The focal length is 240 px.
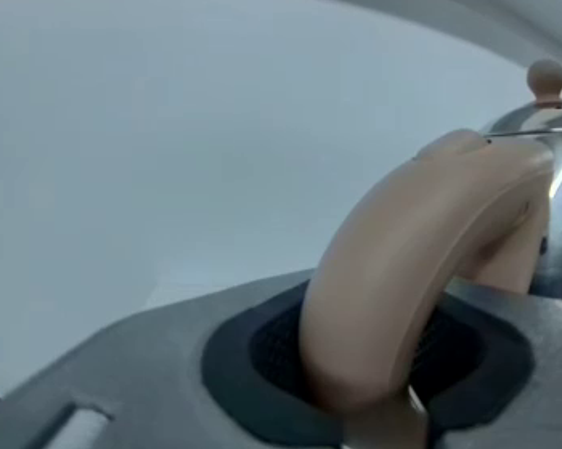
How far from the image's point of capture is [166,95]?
33.8cm

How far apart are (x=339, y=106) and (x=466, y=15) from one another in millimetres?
375

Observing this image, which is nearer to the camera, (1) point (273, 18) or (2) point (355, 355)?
(2) point (355, 355)

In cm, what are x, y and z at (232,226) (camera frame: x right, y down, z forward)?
(-7.7, 0.5, 40.7)

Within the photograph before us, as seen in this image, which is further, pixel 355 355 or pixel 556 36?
pixel 556 36

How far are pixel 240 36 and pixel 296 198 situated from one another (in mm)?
270

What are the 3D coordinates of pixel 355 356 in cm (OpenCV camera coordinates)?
(2.3, 4.8, 8.4)

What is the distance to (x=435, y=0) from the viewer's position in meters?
0.27

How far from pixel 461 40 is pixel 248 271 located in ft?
2.01

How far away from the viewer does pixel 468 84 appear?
1.077 ft

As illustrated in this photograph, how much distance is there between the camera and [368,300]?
0.08 meters

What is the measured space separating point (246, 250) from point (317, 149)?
200mm

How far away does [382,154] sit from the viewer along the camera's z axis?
0.38 m

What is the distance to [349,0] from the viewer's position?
28.3 cm

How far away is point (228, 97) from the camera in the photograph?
13.40 inches

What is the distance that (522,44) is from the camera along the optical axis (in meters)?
0.28

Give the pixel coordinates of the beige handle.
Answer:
[410,228]
